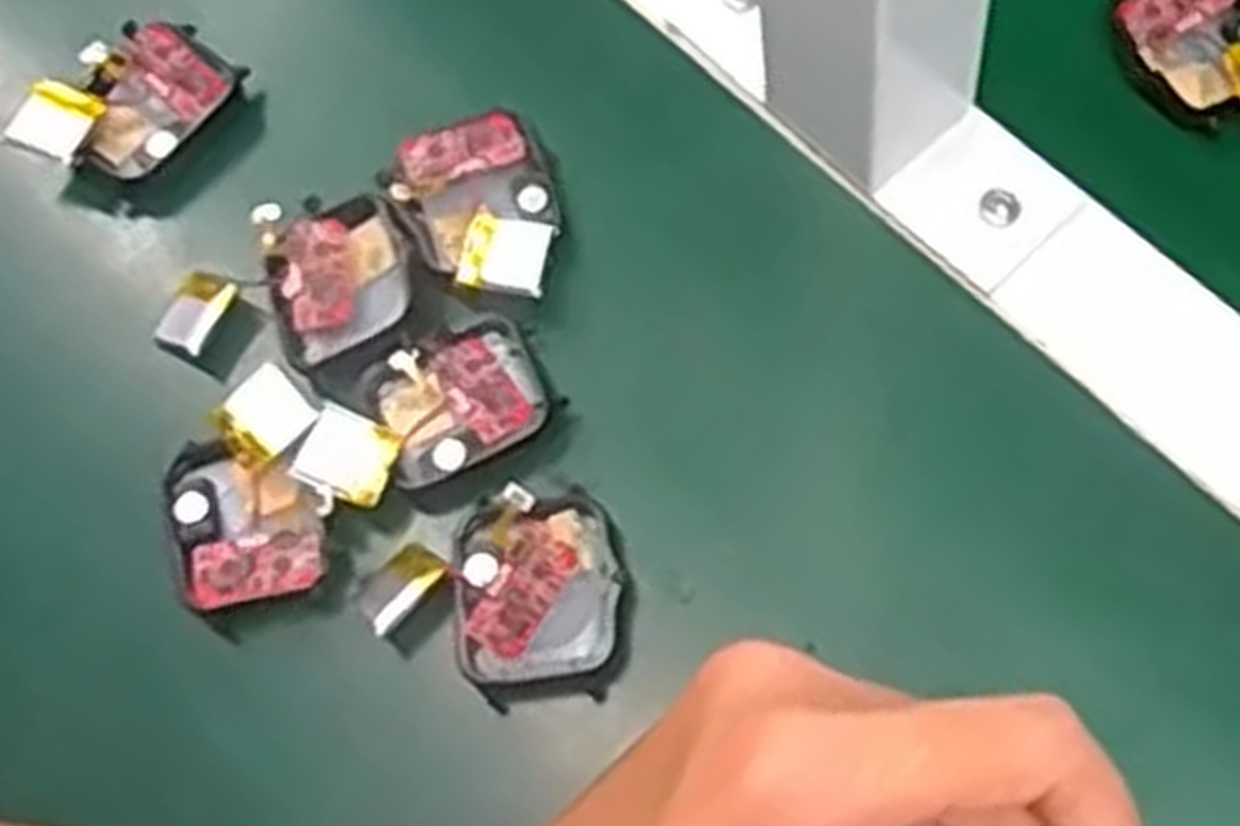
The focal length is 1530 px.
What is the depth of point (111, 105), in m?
0.397
